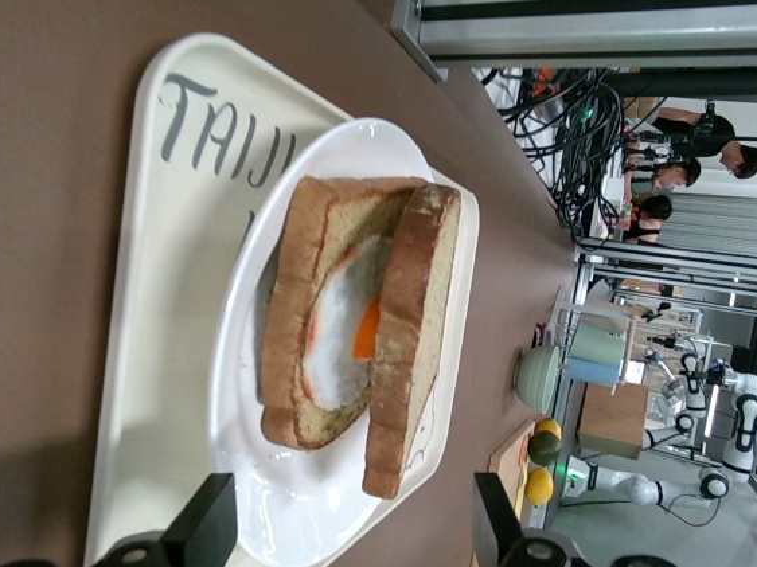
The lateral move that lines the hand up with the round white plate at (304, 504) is 3 cm left.
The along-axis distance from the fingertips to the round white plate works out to 11 cm.
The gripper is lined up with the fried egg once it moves 1 cm left and 5 cm up.
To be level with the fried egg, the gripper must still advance 8 cm.
